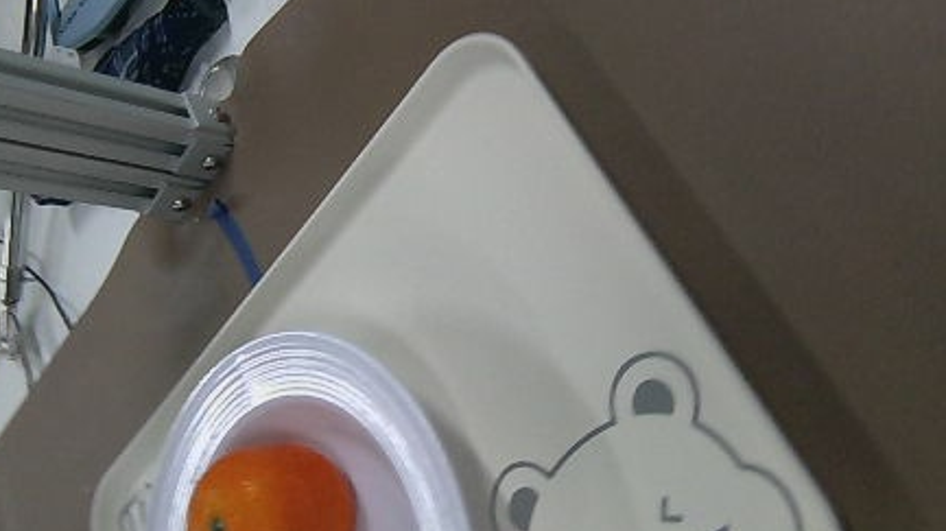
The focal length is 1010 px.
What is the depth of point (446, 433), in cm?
41.9
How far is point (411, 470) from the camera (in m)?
0.417
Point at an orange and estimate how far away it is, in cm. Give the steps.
Location: (269, 505)
Opposite edges: (188, 526), (355, 526)
Size in pixels = 355 - 188 = 167 px
Real size ~ 7.1 cm
Distance = focal length * real size / size in pixels = 1010 * 7.1 / 167 = 42.9 cm
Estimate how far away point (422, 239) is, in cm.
43.7
